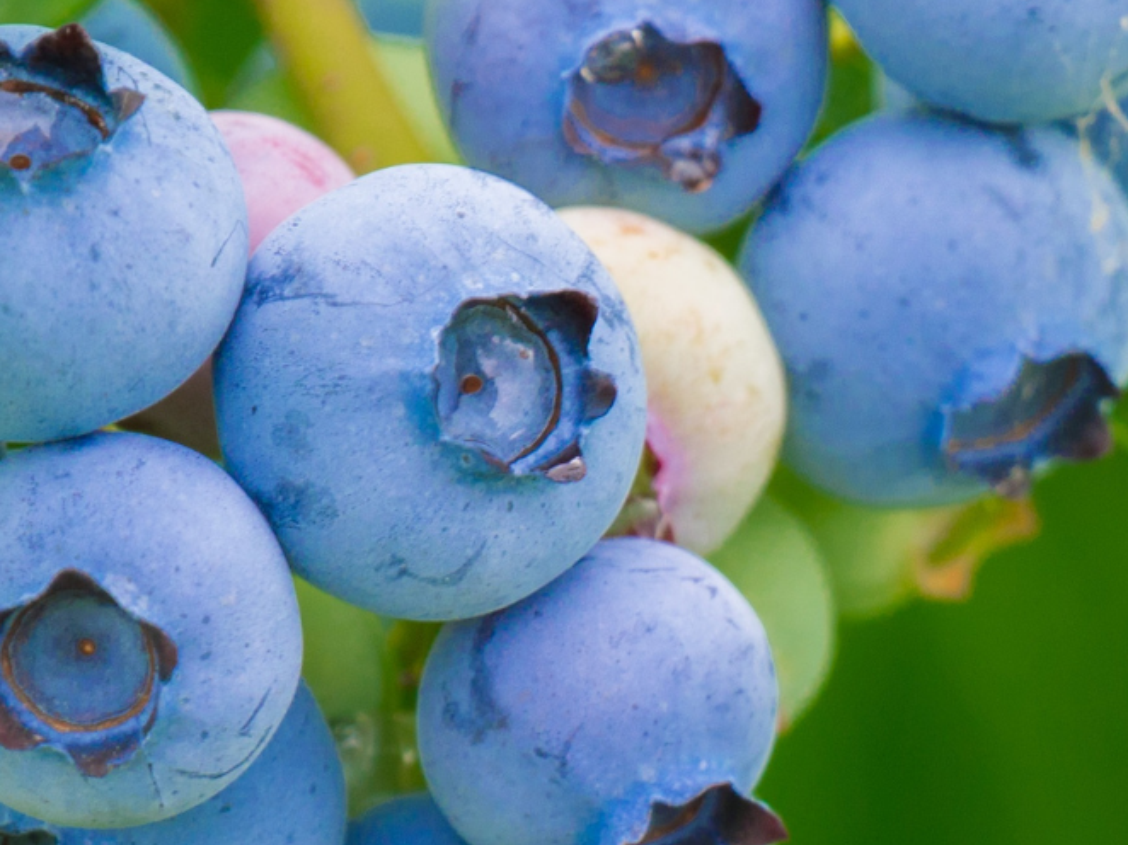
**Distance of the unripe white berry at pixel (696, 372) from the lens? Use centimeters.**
12.4

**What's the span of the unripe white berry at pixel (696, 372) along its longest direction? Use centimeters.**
1.1

